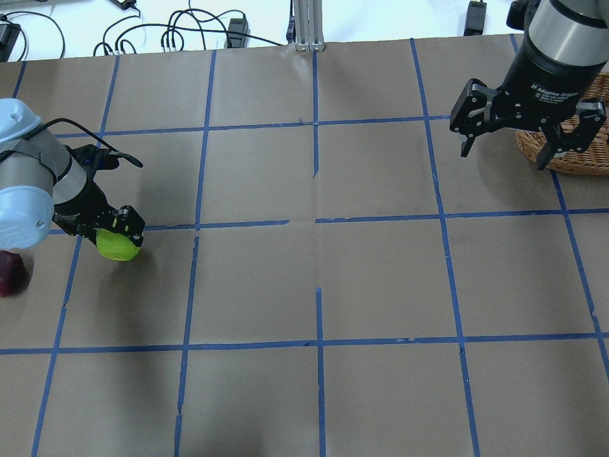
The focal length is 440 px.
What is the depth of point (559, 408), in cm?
72.2
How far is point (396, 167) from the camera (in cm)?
92.5
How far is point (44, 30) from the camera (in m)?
1.272
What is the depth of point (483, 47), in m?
1.044
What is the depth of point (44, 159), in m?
0.568
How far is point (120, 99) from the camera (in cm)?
104.1
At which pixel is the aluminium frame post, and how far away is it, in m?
(308, 14), 0.971 m
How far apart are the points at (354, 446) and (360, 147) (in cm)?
57.5
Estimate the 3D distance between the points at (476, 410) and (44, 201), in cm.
71.0
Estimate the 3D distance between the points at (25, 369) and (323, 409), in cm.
54.0
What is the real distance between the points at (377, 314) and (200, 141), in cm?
53.4
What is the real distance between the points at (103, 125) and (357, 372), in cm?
77.2
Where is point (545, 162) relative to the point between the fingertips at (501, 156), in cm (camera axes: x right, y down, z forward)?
4.1, 1.2, -2.5
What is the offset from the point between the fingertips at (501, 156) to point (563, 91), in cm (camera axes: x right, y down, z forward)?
-0.6, -3.6, -14.5
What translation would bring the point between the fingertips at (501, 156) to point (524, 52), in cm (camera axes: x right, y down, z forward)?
-3.9, -7.4, -14.0
